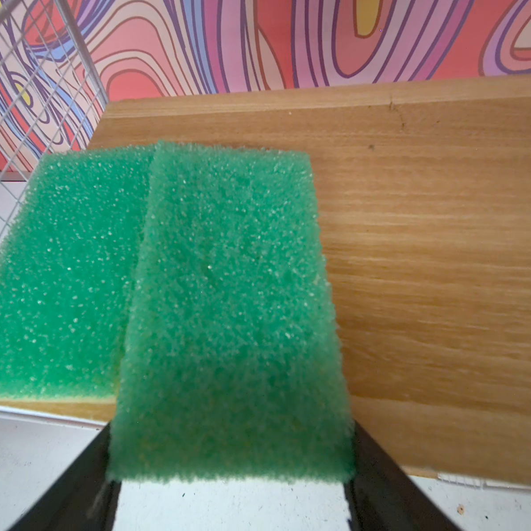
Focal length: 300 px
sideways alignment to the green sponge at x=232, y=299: right: 4 millimeters
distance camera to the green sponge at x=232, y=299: 103 millimeters
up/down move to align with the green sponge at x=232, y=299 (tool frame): up: 31 millimeters
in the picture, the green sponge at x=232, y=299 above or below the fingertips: above
